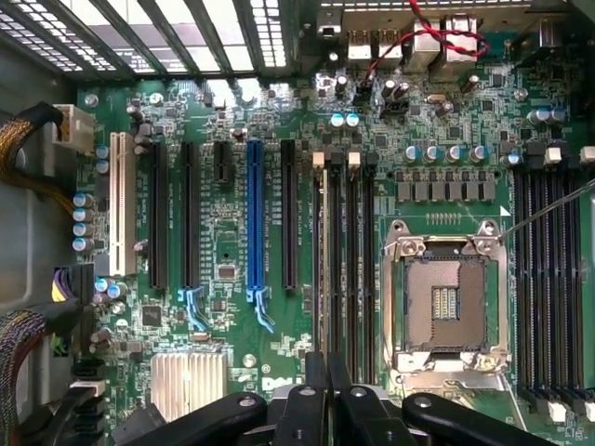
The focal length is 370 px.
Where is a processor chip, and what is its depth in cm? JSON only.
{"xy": [444, 288], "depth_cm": 22.6}
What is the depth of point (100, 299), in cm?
22.0
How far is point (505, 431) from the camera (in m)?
0.080
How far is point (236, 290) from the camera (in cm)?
23.0
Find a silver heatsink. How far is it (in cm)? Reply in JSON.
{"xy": [189, 381], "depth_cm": 22.1}
